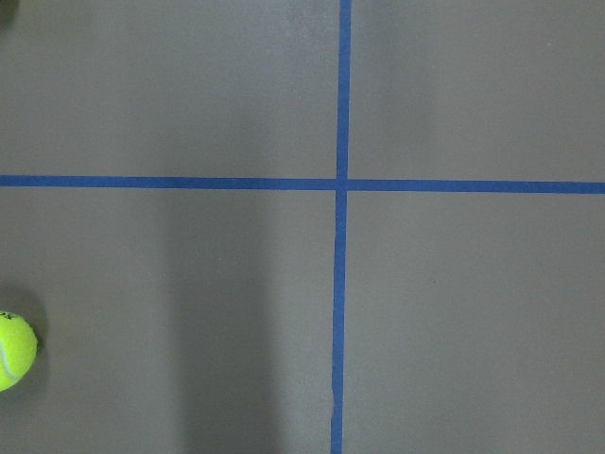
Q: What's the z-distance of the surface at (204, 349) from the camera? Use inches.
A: Maybe 15.5 in.
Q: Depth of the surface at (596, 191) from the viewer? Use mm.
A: 380 mm from the camera.
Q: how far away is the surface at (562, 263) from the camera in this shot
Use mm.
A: Maybe 383 mm.
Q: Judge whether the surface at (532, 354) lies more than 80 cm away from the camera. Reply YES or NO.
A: NO
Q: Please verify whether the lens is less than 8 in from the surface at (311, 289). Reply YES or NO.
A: NO
